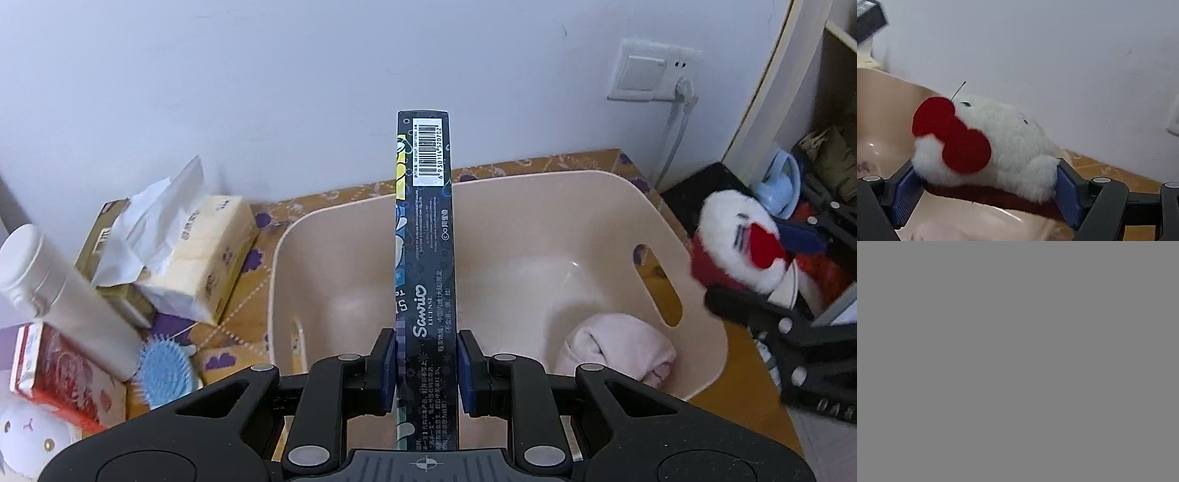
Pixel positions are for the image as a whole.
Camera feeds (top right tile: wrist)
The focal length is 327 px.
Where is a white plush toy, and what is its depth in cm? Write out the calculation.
Position in the image: (1012, 145)
Edges: (981, 186), (995, 102)
Apparent size = √((995 − 981)² + (186 − 102)²) = 85 px
Physical size ≈ 3.3 cm
Depth = focal length × physical size / apparent size = 327 × 3.3 / 85 = 12.7 cm
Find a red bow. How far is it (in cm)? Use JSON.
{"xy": [953, 132], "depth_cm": 11.9}
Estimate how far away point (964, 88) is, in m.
0.519
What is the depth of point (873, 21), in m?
0.258
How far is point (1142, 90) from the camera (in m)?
0.398
